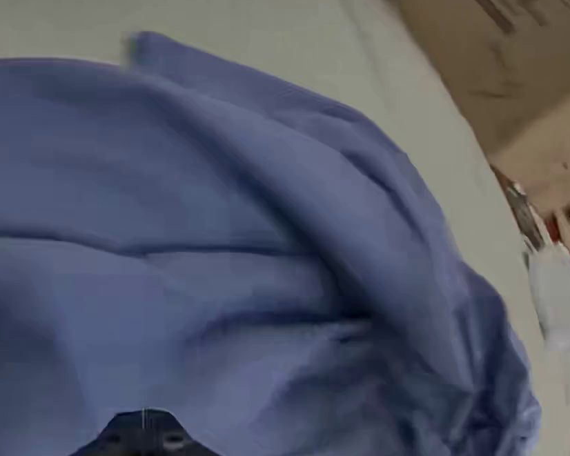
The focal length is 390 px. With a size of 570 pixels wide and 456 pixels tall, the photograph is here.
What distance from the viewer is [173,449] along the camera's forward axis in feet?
0.253

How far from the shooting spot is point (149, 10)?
25.1cm

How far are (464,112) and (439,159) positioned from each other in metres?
0.419

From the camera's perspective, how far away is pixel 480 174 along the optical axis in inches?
25.18

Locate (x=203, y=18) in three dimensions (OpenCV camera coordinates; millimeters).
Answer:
(-54, -172, 291)

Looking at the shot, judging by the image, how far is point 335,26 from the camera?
484 mm

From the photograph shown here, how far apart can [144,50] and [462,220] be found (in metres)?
0.390

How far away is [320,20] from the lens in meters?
0.463

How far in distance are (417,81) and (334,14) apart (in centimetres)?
19.0

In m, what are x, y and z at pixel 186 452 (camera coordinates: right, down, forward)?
(-0.019, 0.051, 0.077)

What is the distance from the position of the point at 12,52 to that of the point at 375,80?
406 mm

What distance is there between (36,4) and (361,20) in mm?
538

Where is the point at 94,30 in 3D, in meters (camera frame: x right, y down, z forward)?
(-0.109, -0.129, 0.207)

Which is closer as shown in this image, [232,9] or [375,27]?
[232,9]

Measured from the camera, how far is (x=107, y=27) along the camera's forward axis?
0.215 m

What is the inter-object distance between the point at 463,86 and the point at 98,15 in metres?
0.835

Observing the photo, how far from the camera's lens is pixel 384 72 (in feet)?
1.682

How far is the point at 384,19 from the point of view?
74.3cm

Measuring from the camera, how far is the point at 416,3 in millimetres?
945
